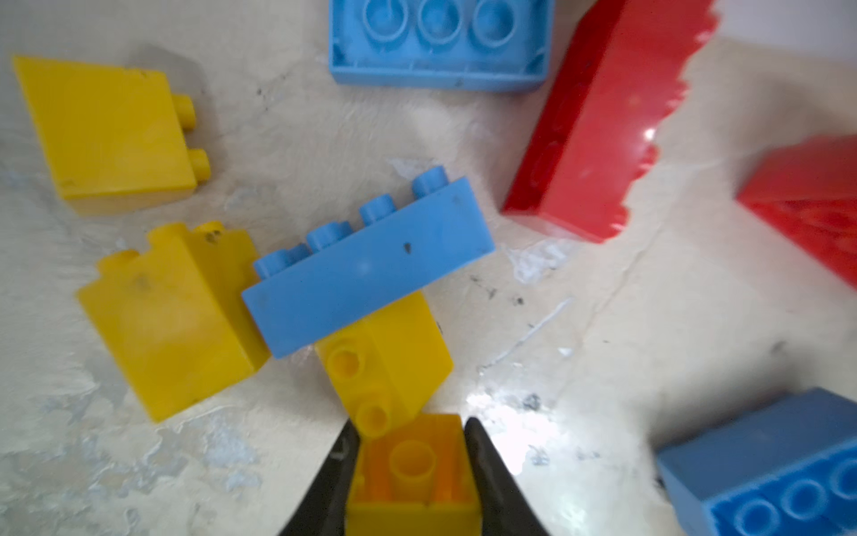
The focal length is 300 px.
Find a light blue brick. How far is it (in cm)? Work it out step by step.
Position in the image: (328, 285)
Endpoints: (253, 318), (476, 203)
Size in pixels = sqrt((476 - 253)^2 + (318 - 203)^2) = 251 px
Actual size ≈ 6.2 cm
Distance from the camera = focal length * actual size / size in pixels = 300 * 6.2 / 251 = 7.4 cm
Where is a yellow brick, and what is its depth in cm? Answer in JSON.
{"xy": [165, 307], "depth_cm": 7.6}
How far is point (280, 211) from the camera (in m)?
0.102
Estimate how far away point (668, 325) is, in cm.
10.9
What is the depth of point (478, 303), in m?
0.108
